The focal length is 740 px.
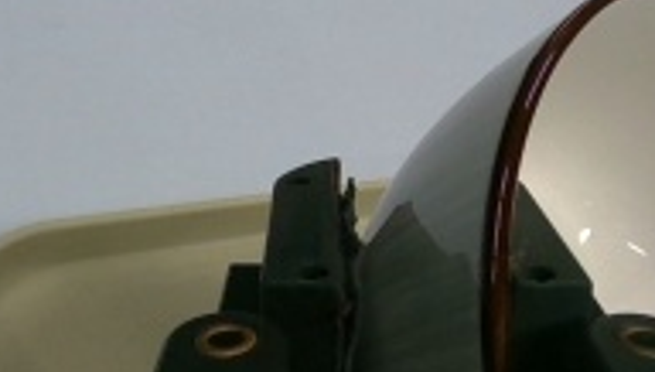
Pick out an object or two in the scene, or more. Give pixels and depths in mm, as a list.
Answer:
- beige tray (114, 288): 199 mm

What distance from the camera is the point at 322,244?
0.089m

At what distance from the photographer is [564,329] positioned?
0.257 feet

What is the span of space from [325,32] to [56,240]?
0.511 ft

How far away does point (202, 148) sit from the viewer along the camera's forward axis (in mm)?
245

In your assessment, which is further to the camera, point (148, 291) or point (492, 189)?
point (148, 291)

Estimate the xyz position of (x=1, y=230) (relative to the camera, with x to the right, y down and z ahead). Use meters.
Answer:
(-0.088, 0.012, 0.199)

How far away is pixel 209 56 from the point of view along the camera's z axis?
10.64 inches

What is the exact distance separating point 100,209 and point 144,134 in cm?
3.3

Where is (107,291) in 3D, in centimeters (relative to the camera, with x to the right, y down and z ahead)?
(-5.9, 2.8, 19.8)

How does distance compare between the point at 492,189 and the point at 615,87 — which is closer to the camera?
the point at 492,189

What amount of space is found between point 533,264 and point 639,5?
0.071 metres

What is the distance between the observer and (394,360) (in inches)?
3.41

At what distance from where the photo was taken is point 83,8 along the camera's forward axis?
25.6cm

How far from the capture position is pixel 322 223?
9.4 cm

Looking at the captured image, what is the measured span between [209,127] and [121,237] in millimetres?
61

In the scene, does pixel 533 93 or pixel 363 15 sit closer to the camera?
pixel 533 93

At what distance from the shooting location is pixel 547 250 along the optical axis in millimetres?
87
